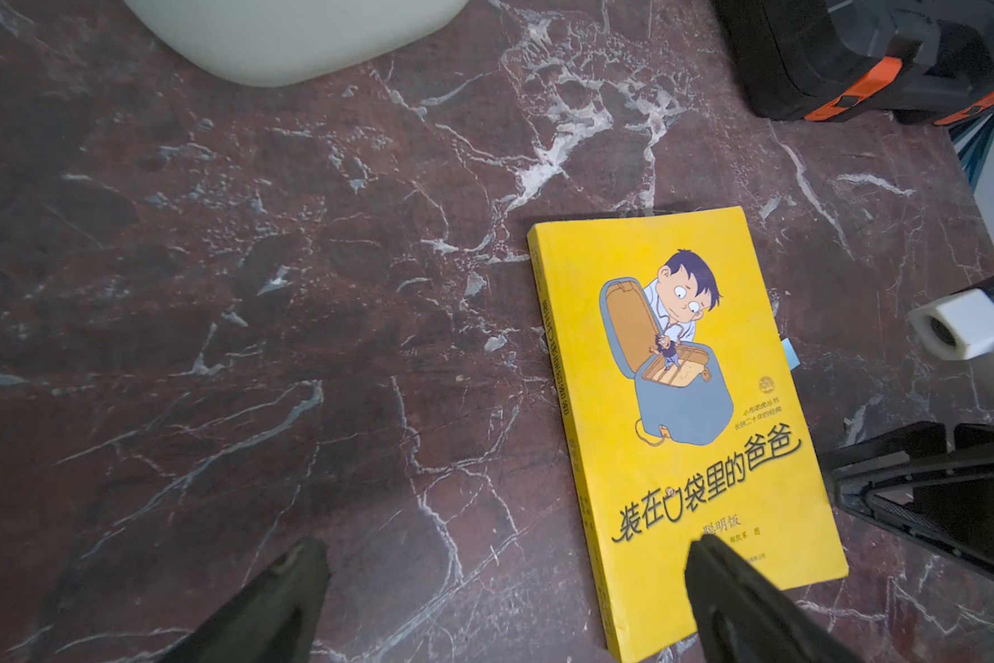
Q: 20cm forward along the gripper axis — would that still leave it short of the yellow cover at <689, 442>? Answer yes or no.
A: No
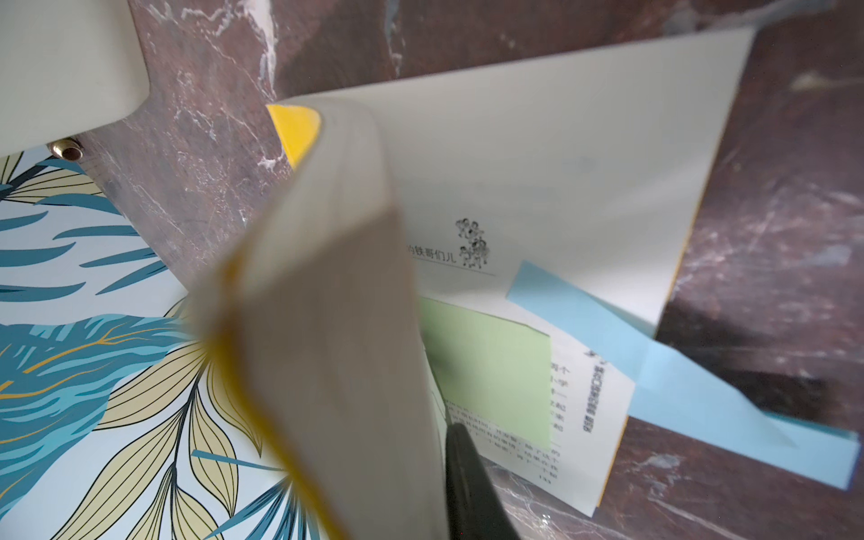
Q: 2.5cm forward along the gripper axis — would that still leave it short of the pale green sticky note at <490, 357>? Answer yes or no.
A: Yes
